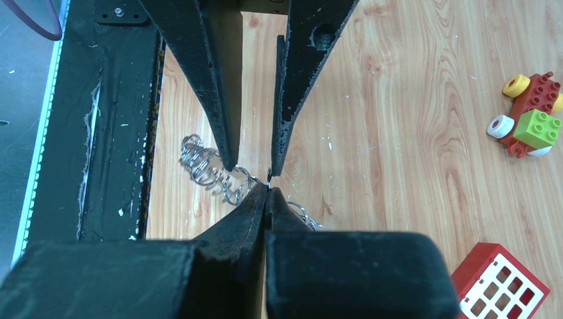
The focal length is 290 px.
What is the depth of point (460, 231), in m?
0.33
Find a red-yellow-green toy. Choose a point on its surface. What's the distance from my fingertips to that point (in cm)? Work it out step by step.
Where the fingertips would meet: pixel (267, 192), depth ≈ 14.9 cm
Red-yellow-green toy: pixel (531, 113), depth ≈ 31.7 cm
Ahead = object depth − fingertip depth = 31.7 − 14.9 = 16.8 cm
Right of the fingertips ≈ 29.0 cm
Down from the fingertips ≈ -6.8 cm
Straight-line distance = √(ahead² + right² + down²) = √(16.8² + 29.0² + (-6.8)²) = 34.2 cm
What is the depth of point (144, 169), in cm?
33.3
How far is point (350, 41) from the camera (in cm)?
38.2
